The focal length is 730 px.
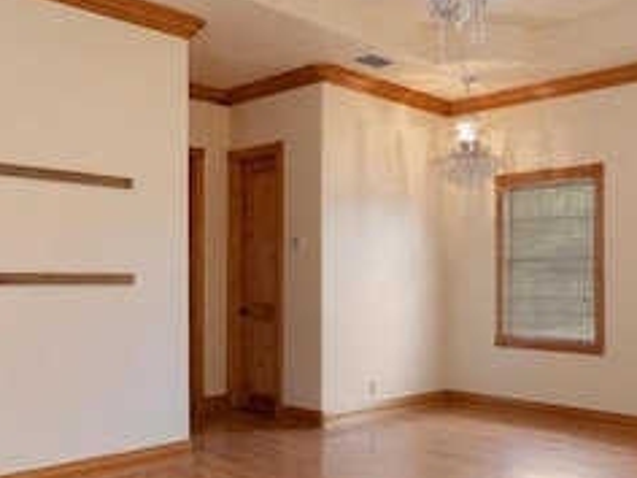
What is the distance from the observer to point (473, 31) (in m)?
3.42

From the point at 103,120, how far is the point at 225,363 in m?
2.93

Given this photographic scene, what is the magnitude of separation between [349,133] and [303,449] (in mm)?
2638

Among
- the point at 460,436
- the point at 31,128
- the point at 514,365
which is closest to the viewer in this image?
the point at 31,128

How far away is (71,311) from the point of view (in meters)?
4.31

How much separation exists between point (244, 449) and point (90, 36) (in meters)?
2.92

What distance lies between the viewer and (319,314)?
5.89m

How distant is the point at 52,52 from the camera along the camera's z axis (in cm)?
427

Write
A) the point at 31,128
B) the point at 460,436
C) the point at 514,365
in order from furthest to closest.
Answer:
the point at 514,365, the point at 460,436, the point at 31,128

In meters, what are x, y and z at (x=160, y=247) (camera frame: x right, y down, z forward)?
(-1.04, 0.06, 4.78)

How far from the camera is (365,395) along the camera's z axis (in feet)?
20.4

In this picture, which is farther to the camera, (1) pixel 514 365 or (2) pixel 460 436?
(1) pixel 514 365

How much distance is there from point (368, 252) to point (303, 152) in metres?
1.03

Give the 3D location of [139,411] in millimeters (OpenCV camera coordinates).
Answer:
(-1155, 1119, 4617)

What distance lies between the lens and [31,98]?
164 inches

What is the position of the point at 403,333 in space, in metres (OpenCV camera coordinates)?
(0.77, 0.88, 6.61)

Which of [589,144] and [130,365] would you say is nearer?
[130,365]

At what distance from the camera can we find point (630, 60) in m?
5.82

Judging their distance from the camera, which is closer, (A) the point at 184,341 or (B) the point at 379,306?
(A) the point at 184,341

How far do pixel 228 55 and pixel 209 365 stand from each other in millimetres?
2740

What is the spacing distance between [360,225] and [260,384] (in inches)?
66.2

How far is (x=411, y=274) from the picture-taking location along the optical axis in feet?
22.0

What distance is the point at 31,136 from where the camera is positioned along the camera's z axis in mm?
4163
